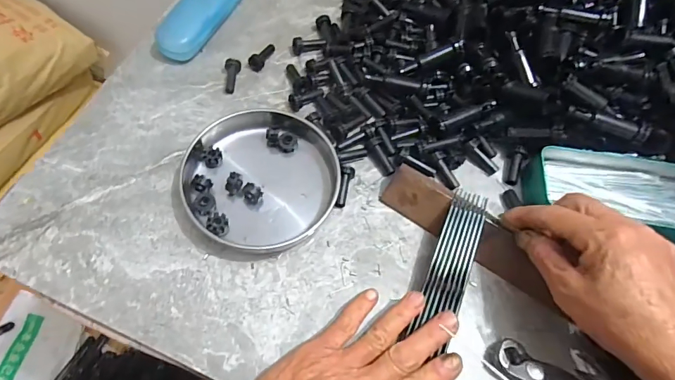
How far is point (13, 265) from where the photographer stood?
0.31 meters

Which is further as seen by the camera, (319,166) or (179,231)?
(319,166)

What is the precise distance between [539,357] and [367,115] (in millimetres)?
256

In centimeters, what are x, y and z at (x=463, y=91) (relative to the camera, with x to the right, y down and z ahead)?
(13.1, -10.6, 44.4)

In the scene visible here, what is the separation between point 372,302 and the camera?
0.32 metres

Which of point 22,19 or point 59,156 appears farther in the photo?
point 22,19

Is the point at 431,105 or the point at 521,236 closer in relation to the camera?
the point at 521,236

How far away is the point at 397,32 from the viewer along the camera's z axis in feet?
1.56

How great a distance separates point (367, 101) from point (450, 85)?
90 millimetres

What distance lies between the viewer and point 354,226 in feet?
1.21

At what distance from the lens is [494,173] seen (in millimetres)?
408

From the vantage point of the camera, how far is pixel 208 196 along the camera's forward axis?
0.35 m

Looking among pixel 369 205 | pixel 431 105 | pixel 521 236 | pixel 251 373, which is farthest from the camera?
pixel 431 105

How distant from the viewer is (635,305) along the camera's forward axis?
261 millimetres

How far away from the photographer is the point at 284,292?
331 millimetres

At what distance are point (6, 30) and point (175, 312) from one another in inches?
38.29

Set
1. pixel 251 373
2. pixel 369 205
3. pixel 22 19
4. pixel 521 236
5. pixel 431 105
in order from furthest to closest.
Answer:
pixel 22 19 > pixel 431 105 > pixel 369 205 > pixel 521 236 > pixel 251 373

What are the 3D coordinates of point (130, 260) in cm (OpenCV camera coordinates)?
(-17.9, 6.0, 32.7)

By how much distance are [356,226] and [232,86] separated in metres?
0.20

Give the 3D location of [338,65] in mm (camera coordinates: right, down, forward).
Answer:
(-1, -137, 437)

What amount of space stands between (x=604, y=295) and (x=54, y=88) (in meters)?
1.15

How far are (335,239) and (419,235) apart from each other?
7.5 cm

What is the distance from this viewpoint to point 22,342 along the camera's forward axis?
37.96 inches
